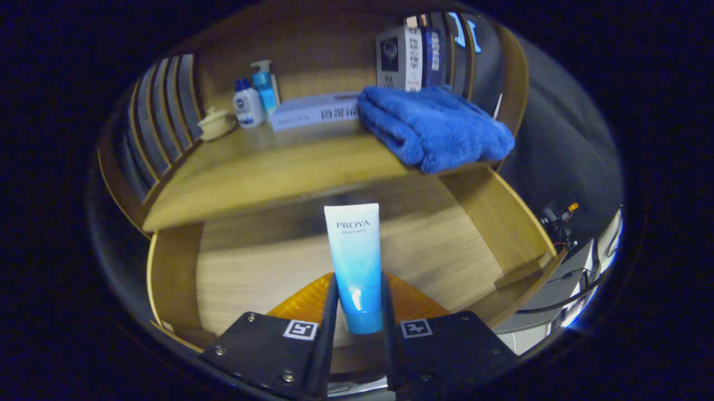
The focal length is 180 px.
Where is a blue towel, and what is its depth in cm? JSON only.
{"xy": [432, 127], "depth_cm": 14.2}
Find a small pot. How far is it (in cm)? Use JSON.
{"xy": [219, 130], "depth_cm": 26.7}
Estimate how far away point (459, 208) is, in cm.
28.5
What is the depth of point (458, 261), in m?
0.217
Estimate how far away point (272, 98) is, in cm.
28.4
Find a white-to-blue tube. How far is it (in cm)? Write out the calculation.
Pixel: (353, 220)
Edges: (334, 270), (380, 268)
Size in pixels = sqrt((380 - 334)^2 + (270 - 268)^2) = 46 px
True size: about 3.2 cm
Distance from the camera = focal length * true size / size in pixels = 180 * 3.2 / 46 = 12.5 cm
